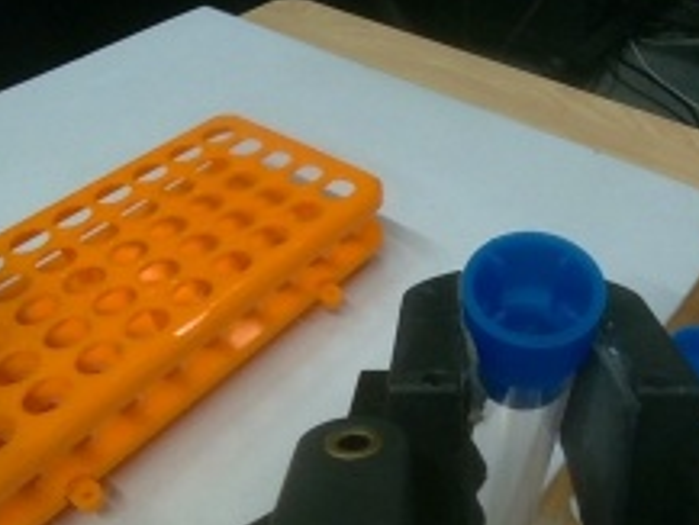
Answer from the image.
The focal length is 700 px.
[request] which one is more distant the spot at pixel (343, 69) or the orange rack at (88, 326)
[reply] The spot at pixel (343, 69)
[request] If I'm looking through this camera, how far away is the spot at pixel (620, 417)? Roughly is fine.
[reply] 7 cm
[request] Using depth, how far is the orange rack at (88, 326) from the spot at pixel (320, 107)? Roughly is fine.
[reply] 26 cm
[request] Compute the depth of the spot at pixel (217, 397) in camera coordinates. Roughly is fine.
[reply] 32 cm
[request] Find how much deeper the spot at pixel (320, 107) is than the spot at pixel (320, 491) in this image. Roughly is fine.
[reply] 45 cm
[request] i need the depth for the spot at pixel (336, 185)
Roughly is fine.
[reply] 42 cm
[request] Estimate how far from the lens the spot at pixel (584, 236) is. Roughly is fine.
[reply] 38 cm
